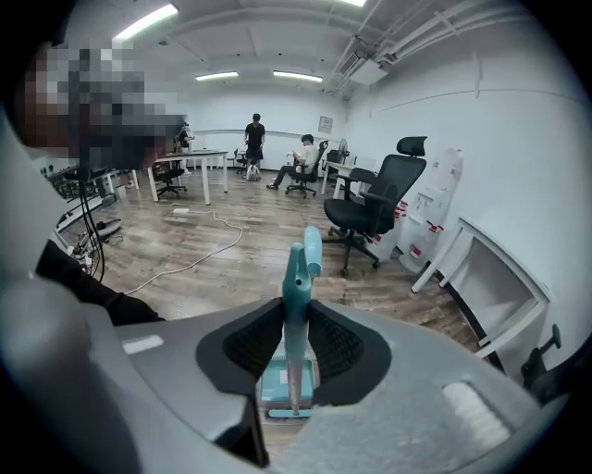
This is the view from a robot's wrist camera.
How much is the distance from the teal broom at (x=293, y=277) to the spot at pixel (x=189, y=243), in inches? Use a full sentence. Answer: The Euclidean distance from the teal broom at (x=293, y=277) to the spot at pixel (x=189, y=243) measures 56.5 in.
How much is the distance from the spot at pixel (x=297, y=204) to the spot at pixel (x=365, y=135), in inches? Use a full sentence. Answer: The Euclidean distance from the spot at pixel (x=297, y=204) to the spot at pixel (x=365, y=135) measures 95.4 in.
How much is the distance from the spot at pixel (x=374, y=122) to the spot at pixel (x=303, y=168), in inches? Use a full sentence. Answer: The Euclidean distance from the spot at pixel (x=374, y=122) to the spot at pixel (x=303, y=168) measures 76.4 in.
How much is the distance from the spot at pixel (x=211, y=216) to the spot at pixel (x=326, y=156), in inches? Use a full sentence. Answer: The Euclidean distance from the spot at pixel (x=211, y=216) to the spot at pixel (x=326, y=156) measures 160.5 in.
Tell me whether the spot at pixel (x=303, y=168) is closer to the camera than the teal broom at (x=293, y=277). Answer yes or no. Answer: no
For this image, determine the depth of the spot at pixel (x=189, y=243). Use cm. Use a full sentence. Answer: Looking through the camera, the spot at pixel (x=189, y=243) is about 111.5 cm away.
